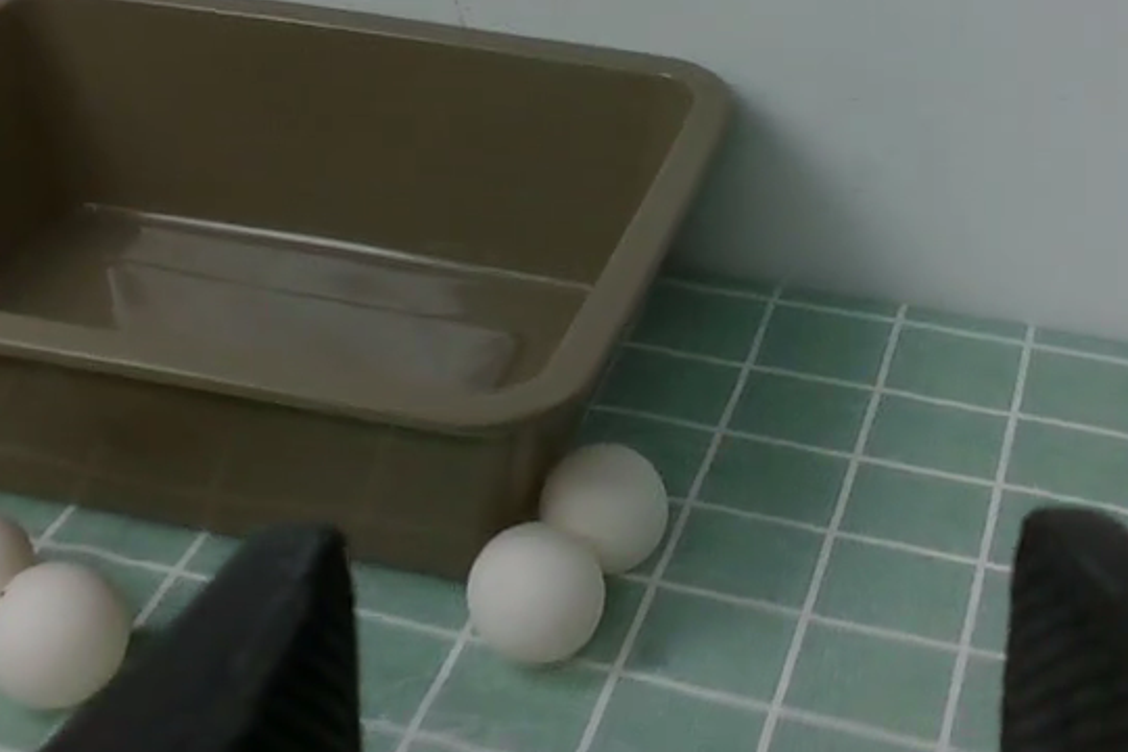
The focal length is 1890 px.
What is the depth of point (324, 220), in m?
0.76
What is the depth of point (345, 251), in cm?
76.2
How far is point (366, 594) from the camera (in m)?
0.61
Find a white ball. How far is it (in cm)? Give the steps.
Position in the image: (531, 588)
Edges: (504, 656), (566, 533)
Span in the image = √((566 − 504)² + (656 − 533)²) = 138 px
Physical span ≈ 4.0 cm
Distance = focal length × physical span / span in the image = 1890 × 4.0 / 138 = 54.8 cm
